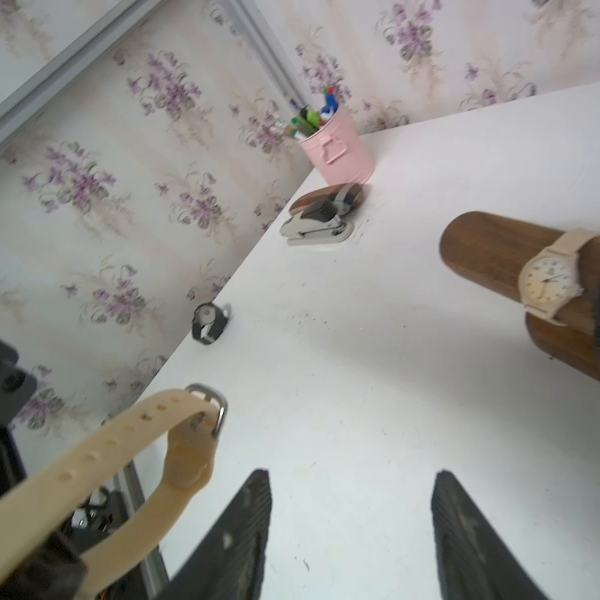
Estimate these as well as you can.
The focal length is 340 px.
From the wrist camera's view, on which side of the gripper, left or right, could another object sit while sharing the cream-strapped watch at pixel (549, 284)'s side? right
If you had to point to where the cream-strapped watch isn't, would you point right or left of centre? left
